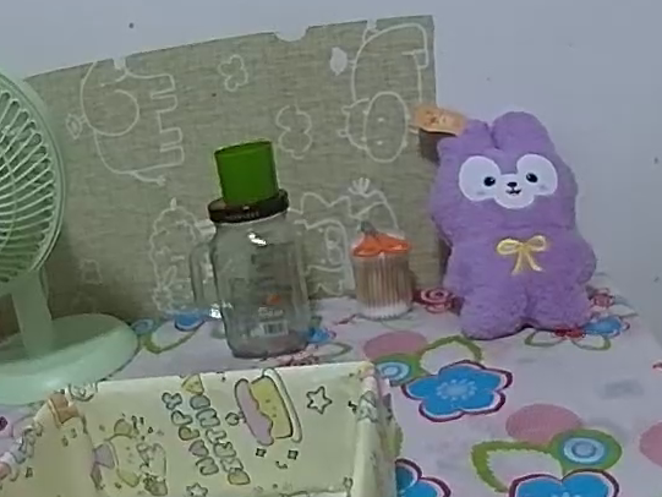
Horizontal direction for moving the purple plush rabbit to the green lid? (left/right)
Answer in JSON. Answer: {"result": "left"}
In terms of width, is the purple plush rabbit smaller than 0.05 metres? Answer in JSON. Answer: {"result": false}
